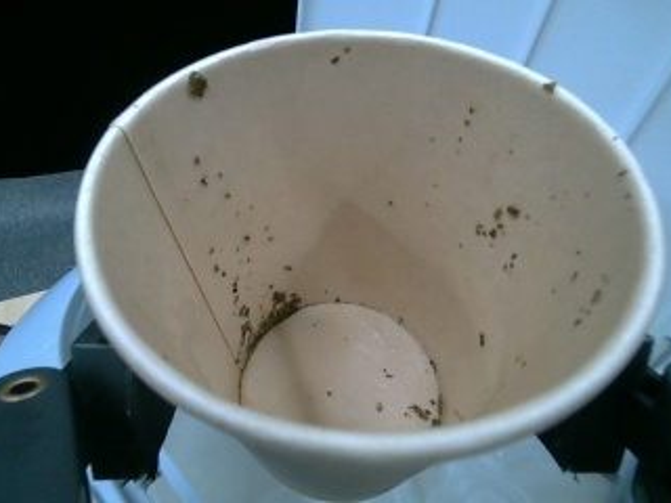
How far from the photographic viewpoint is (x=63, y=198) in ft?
4.599

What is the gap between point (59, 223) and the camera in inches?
52.48

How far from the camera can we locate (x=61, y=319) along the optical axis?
0.146 meters

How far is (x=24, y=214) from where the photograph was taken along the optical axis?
1.342m

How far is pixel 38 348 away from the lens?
0.138 m

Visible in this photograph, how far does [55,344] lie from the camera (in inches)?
5.43

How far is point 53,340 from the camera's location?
0.139 m

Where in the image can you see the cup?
(370,260)

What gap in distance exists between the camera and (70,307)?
0.495 ft
